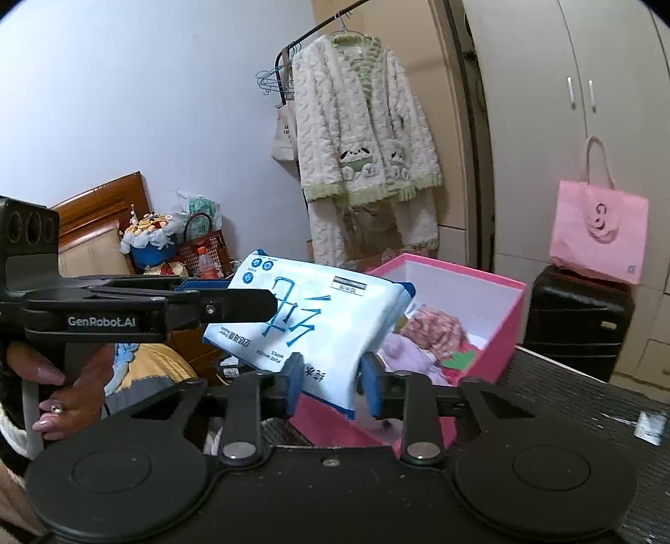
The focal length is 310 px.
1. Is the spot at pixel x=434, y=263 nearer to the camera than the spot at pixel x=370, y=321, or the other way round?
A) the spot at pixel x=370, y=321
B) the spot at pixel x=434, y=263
A) the spot at pixel x=370, y=321
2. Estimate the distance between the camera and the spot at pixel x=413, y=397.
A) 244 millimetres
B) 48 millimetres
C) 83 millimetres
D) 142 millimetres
C) 83 millimetres
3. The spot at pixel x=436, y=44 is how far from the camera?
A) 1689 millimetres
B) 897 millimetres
B) 897 millimetres
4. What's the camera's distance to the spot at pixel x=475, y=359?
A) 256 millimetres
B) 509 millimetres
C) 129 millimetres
A) 256 millimetres
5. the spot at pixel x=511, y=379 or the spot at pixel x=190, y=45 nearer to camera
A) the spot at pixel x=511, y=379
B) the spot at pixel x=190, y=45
A) the spot at pixel x=511, y=379
